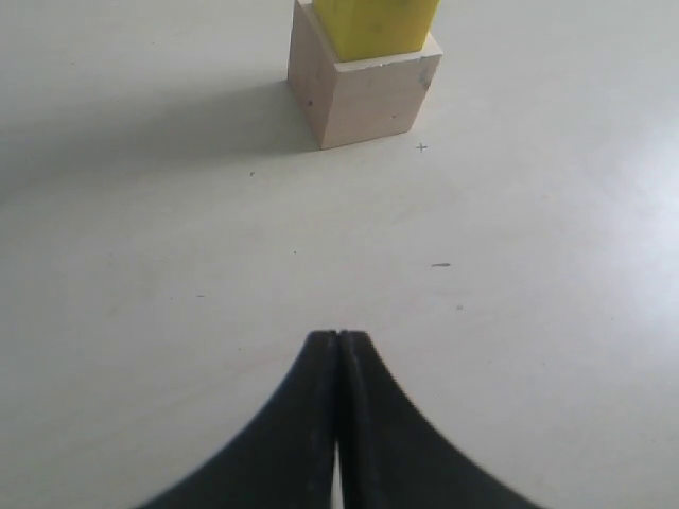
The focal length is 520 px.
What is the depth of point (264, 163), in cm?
38.4
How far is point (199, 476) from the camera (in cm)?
6.4
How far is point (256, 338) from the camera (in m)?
0.32
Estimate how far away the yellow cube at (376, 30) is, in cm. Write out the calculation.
True span ~ 6.7 cm
Opposite edges: (325, 30), (428, 30)
Span in the image = 428 - 325 = 103 px
Depth = focal length * true span / span in the image = 520 * 6.7 / 103 = 33.8 cm
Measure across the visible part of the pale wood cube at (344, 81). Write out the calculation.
True span ~ 10.7 cm
Opposite edges: (288, 66), (420, 103)
Span in the image = sqrt((420 - 288)**2 + (103 - 66)**2) = 137 px
